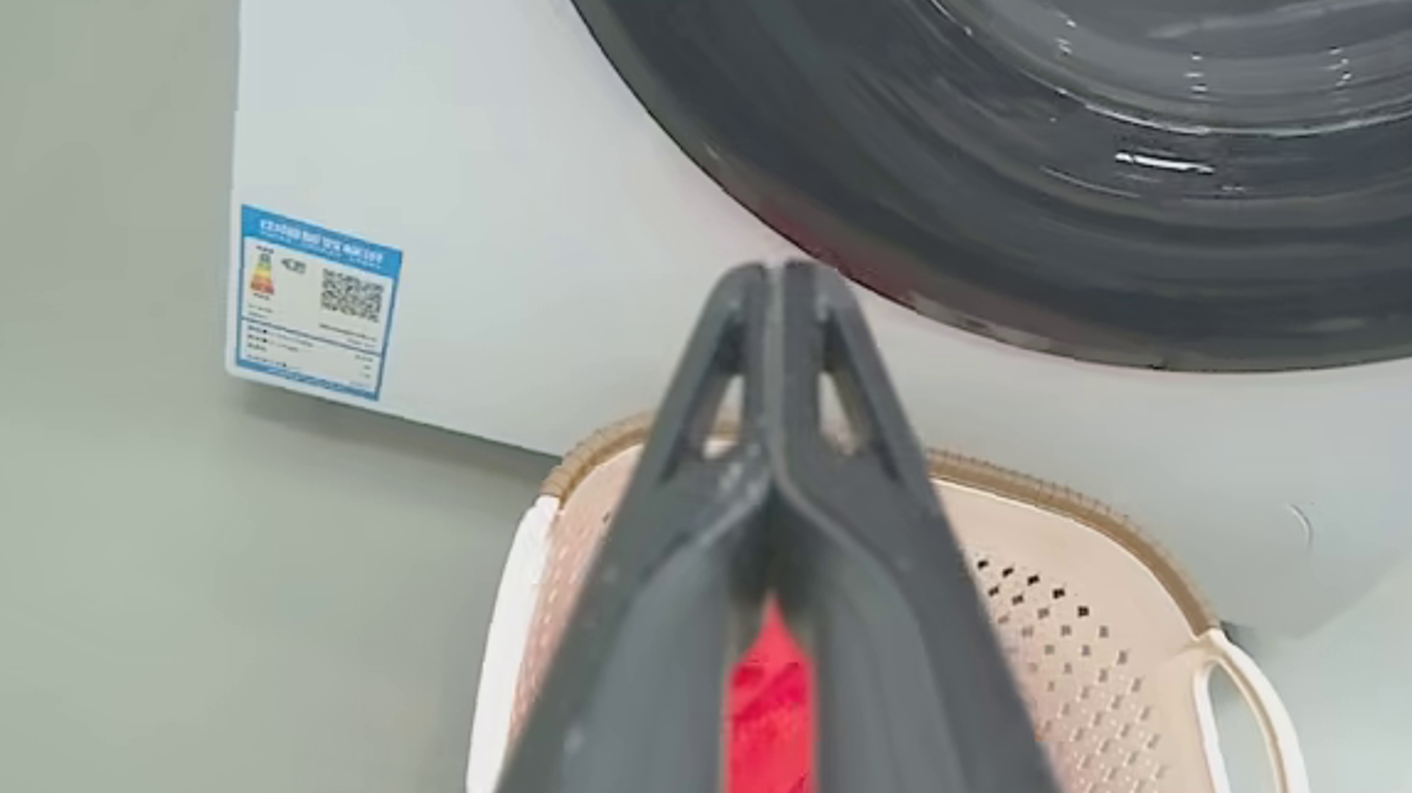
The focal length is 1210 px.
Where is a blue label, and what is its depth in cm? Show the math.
Position in the image: (319, 296)
Opposite edges: (235, 294), (393, 319)
Size in pixels = sqrt((393 - 235)**2 + (319 - 294)**2) = 160 px
Real size ~ 7.4 cm
Depth = focal length * real size / size in pixels = 1210 * 7.4 / 160 = 56.0 cm
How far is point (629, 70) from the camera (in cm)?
42.3
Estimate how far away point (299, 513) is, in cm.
56.4
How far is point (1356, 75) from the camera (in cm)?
43.4
